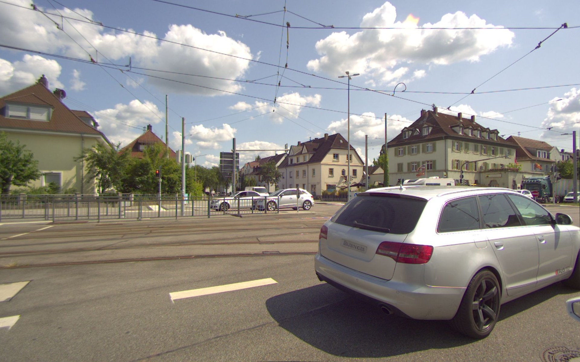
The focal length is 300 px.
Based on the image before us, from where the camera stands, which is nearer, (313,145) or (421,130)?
(421,130)

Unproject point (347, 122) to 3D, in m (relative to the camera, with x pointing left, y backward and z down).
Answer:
(-6.28, -33.72, -6.60)

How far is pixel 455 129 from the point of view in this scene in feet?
170

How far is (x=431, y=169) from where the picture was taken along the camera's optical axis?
50795 millimetres

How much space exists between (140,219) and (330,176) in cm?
5018

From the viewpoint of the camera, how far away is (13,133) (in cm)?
2436

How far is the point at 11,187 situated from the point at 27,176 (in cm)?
429

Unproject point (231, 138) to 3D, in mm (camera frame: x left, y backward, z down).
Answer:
(5715, -27913, -4086)

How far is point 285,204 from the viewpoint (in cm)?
1925

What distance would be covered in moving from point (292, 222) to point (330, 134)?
179 feet

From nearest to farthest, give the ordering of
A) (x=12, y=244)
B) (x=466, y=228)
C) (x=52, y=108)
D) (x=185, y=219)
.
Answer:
1. (x=466, y=228)
2. (x=12, y=244)
3. (x=185, y=219)
4. (x=52, y=108)

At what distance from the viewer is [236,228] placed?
9.96 metres

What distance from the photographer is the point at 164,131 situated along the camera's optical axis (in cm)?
3446

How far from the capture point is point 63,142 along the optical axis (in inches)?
1017

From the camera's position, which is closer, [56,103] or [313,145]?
[56,103]

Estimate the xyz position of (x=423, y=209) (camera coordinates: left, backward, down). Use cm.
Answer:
(-188, -428, 36)

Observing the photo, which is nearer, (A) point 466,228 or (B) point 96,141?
(A) point 466,228

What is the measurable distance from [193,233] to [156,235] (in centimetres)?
97

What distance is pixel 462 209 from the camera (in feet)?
11.7

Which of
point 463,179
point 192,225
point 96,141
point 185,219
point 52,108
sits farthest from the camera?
point 463,179

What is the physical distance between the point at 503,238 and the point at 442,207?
818 mm

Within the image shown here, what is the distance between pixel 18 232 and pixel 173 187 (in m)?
24.4

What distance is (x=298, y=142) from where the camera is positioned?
75011 mm
